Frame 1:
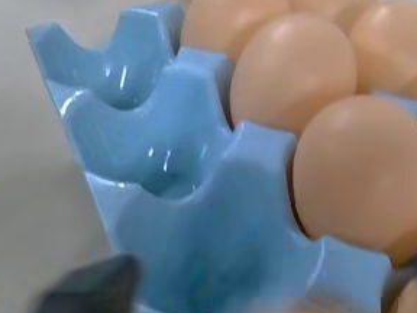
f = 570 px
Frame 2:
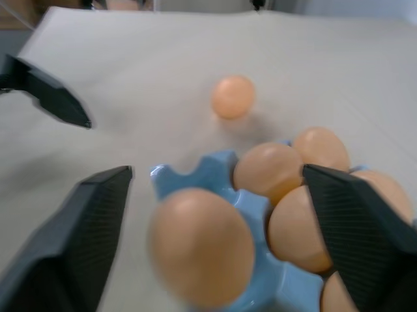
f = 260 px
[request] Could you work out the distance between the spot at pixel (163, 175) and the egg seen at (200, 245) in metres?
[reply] 0.065 m.
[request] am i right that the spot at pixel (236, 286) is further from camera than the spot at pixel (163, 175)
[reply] No.
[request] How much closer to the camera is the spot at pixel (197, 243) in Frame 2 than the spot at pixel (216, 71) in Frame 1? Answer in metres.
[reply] 0.076 m.
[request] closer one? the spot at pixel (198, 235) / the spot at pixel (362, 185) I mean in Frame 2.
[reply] The spot at pixel (362, 185).
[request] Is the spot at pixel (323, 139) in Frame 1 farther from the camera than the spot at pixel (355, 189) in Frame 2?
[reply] Yes.
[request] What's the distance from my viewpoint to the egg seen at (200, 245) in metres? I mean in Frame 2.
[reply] 0.107 m.
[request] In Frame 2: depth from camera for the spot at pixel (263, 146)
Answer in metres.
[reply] 0.168 m.
